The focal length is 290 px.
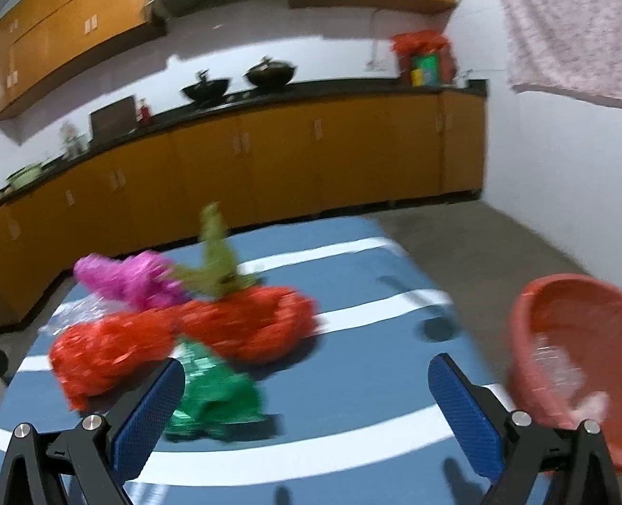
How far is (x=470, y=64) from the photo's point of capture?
1480 millimetres

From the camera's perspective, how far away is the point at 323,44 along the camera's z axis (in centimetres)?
168.9

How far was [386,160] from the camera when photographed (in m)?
1.61

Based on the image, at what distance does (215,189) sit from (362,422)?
154.2cm

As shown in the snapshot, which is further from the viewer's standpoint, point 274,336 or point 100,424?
point 274,336

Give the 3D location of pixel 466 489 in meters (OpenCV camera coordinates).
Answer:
(0.094, 0.138, 0.112)

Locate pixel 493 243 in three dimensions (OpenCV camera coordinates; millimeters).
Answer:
(954, -65, 1325)

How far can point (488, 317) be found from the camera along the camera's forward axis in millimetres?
900

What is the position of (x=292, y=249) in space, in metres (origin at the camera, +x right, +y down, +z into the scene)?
(-0.026, -0.004, 0.410)

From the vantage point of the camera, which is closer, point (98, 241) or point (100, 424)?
point (100, 424)

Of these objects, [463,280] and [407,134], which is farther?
[407,134]

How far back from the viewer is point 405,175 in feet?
5.47

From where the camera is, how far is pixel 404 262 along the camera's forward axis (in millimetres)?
353

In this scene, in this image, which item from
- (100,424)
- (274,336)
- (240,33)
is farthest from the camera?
(240,33)

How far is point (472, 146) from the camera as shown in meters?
1.61

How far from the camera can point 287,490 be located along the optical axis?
0.14 m

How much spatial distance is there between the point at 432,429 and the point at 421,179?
1.75 meters

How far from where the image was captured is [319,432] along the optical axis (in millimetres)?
171

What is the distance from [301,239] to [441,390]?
0.36 metres

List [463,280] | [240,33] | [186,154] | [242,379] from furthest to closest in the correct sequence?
[240,33]
[186,154]
[463,280]
[242,379]

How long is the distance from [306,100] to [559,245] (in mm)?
1555

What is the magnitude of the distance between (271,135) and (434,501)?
1566mm

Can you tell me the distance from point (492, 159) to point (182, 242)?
204.8cm
